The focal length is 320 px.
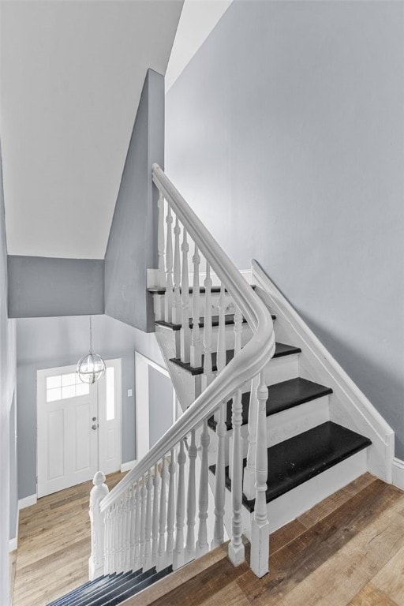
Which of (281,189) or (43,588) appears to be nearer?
(281,189)

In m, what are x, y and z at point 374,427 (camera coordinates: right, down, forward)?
(0.89, 0.64, 1.65)

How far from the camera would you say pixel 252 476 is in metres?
1.20

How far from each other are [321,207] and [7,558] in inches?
134

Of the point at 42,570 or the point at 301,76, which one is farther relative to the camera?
the point at 42,570

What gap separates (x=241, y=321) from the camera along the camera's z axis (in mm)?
1301

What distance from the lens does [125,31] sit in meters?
1.68

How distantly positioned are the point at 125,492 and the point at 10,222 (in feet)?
6.13

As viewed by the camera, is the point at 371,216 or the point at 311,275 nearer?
the point at 371,216

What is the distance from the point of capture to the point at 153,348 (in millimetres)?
4703

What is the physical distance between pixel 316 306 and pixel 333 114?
1.17 metres

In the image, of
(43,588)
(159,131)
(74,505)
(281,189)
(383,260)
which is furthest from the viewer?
(74,505)

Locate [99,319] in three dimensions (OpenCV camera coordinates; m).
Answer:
(-1.66, 0.26, 5.14)

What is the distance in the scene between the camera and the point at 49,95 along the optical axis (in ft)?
5.55

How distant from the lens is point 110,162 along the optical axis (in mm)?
2105

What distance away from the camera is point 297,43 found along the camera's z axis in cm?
215

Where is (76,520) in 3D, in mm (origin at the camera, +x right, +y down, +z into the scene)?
(-1715, 2981, 4363)

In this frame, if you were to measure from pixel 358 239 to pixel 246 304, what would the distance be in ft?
3.19

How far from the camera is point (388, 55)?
5.34ft

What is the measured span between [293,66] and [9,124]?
185 cm

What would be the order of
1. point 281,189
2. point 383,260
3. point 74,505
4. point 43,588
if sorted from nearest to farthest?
point 383,260 → point 281,189 → point 43,588 → point 74,505

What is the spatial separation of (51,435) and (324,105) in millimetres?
5451

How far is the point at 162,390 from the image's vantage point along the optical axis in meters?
5.07
